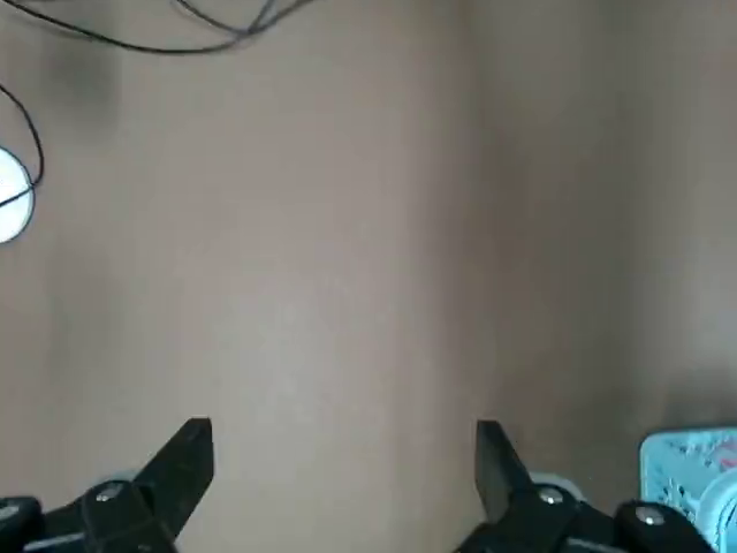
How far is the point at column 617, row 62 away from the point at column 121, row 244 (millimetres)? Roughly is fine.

I'd say 716 mm.

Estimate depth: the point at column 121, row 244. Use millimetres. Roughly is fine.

616 mm from the camera.

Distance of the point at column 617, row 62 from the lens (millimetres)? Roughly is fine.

About 588 mm from the camera.

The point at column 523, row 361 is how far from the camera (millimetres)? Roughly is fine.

I'd estimate 625 mm.

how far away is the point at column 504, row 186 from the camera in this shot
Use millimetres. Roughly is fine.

604 mm from the camera.

